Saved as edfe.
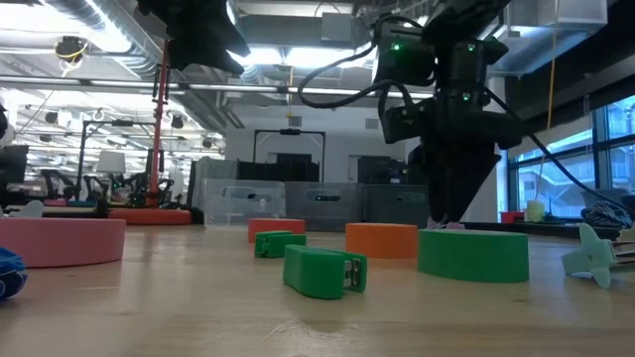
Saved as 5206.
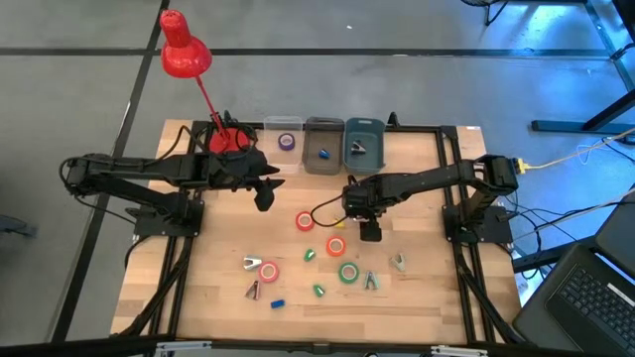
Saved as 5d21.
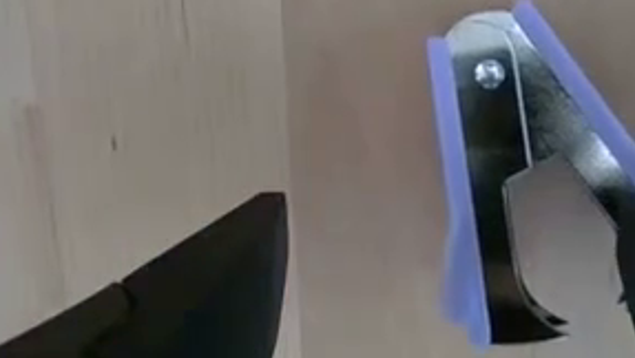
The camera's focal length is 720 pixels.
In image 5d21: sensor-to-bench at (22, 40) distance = 5.4 inches.
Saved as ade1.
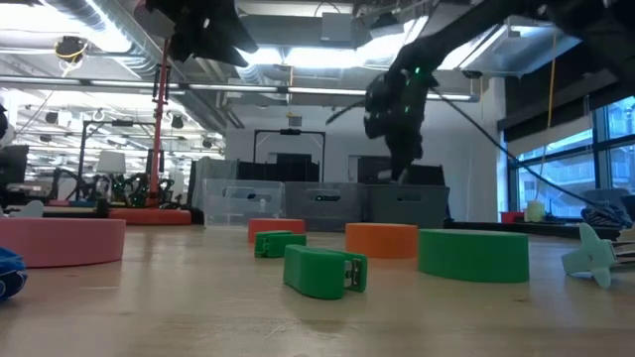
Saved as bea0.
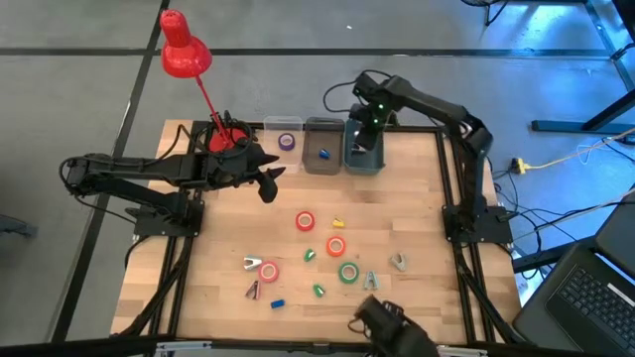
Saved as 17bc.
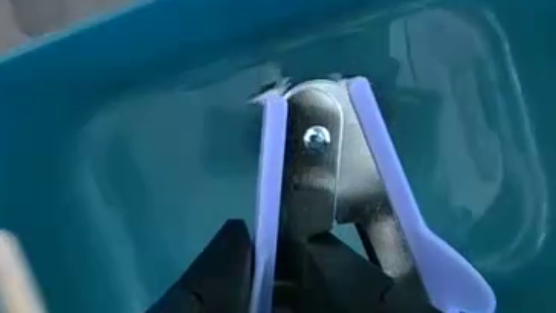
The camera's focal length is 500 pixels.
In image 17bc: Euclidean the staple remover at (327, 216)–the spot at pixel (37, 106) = 5.1 inches.
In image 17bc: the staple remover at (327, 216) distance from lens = 3.8 inches.
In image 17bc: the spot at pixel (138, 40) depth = 5.8 inches.
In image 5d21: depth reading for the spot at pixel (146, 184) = 5.7 inches.
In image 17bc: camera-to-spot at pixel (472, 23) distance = 7.2 inches.
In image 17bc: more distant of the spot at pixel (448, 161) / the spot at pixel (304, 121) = The spot at pixel (448, 161).
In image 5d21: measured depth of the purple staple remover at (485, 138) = 4.7 inches.
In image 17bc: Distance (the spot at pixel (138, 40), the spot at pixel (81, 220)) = 3.7 inches.
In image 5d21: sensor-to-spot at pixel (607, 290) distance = 5.5 inches.
